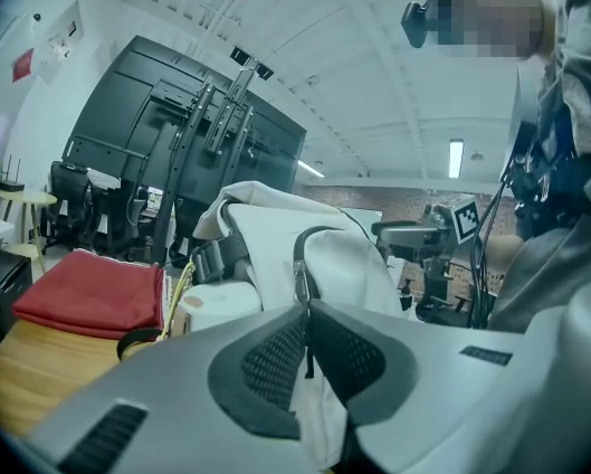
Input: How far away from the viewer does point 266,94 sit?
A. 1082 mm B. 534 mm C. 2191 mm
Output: C
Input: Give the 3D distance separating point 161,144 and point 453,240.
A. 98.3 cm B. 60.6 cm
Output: A
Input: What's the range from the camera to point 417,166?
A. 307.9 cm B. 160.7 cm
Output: A
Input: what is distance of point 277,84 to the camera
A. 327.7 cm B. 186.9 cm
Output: B
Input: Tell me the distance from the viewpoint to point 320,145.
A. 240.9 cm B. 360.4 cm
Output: B
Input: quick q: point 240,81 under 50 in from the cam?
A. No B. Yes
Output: B
